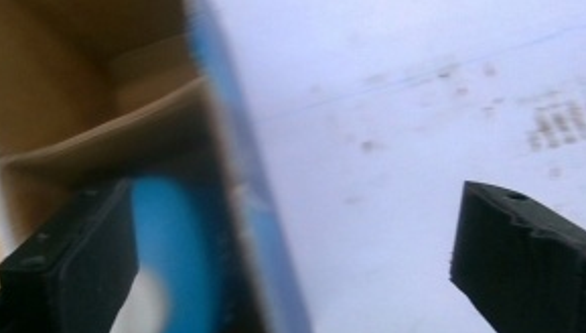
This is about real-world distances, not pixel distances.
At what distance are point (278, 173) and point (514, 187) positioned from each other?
0.17 m

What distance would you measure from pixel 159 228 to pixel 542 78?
29.4 cm

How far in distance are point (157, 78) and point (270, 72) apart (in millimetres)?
89

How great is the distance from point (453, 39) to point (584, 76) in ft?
0.31

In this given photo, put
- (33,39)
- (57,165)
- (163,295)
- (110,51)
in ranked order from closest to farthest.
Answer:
(163,295) → (57,165) → (33,39) → (110,51)

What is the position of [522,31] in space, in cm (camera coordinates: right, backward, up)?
(16.5, -33.7, 9.8)

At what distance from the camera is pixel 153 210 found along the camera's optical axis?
7.15 inches

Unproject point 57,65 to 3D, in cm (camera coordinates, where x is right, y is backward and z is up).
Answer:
(-14.1, -25.1, 6.0)

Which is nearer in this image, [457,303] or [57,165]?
[57,165]

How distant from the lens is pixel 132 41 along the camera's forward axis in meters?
0.32

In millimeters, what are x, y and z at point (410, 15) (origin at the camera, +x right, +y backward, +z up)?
(87, -340, 113)

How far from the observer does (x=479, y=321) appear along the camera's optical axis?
0.33 m

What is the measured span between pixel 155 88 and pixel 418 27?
0.673 feet

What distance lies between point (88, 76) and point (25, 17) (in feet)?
0.22

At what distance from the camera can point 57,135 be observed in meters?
0.23

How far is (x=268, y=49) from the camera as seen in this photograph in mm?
341

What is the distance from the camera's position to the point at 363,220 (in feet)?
1.09

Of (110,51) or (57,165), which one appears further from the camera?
(110,51)

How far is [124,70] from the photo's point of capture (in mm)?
338

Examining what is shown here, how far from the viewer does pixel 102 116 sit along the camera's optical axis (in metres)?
0.30

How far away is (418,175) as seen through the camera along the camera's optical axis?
333 mm

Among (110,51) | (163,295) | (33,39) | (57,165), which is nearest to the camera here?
(163,295)
